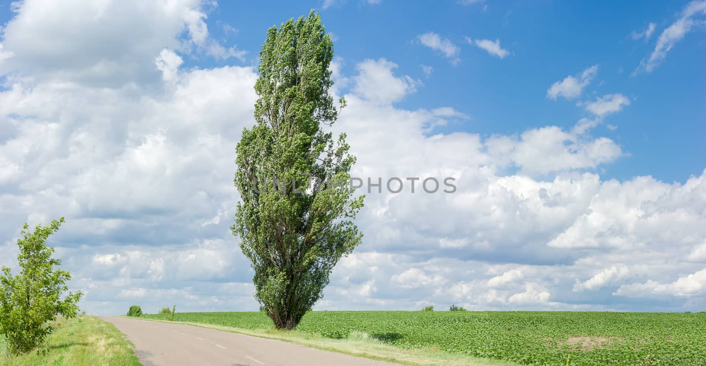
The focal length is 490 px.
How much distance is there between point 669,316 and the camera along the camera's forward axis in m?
65.9

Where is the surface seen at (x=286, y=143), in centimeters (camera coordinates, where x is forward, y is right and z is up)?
(3166, -427, 257)

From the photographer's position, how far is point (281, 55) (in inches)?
1337

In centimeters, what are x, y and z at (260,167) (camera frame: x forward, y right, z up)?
(3275, -616, 104)

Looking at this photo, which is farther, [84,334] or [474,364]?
[84,334]

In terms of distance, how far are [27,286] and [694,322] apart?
193 feet

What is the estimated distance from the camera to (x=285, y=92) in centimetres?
3309

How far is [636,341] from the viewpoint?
33781mm

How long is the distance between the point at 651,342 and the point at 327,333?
22.5 meters

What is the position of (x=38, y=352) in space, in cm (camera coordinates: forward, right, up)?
(1989, -1273, -688)

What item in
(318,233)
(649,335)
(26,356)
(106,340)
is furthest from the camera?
(649,335)

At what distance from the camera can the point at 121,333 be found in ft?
104

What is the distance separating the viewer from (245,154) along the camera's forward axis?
3359 centimetres

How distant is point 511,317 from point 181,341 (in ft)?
152

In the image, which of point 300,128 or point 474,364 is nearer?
point 474,364

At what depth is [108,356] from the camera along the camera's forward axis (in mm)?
17312

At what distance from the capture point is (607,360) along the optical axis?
80.6 ft

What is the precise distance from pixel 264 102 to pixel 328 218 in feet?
30.8

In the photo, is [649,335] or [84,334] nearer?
[84,334]

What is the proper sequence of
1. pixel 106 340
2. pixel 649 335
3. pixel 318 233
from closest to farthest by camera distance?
pixel 106 340
pixel 318 233
pixel 649 335

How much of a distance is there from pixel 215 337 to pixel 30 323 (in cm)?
1007

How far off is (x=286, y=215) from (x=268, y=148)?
517 cm

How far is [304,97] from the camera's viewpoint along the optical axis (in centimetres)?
3294
